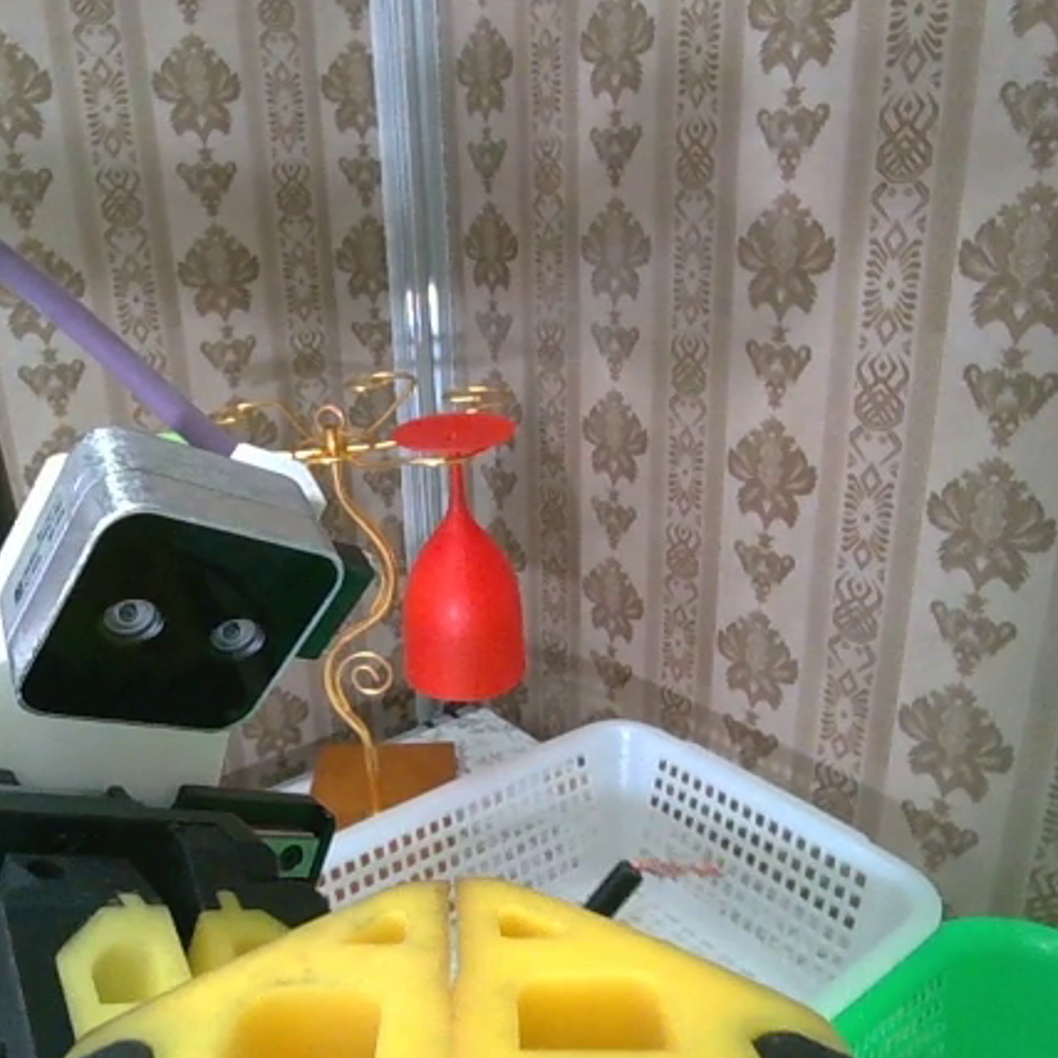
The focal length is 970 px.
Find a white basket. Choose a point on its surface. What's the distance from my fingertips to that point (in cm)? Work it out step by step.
Where the fingertips would meet: pixel (450, 927), depth: about 9.3 cm
White basket: pixel (808, 908), depth: about 58.6 cm
Ahead = object depth - fingertip depth = 58.6 - 9.3 = 49.3 cm
Right of the fingertips: about 22.5 cm
Down from the fingertips: about 17.7 cm
Total distance = sqrt(ahead^2 + right^2 + down^2) = sqrt(49.3^2 + 22.5^2 + 17.7^2) = 57.0 cm
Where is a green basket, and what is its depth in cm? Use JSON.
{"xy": [1017, 1036], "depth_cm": 50.2}
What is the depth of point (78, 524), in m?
0.138
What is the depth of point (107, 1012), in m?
0.126
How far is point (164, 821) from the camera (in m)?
0.169
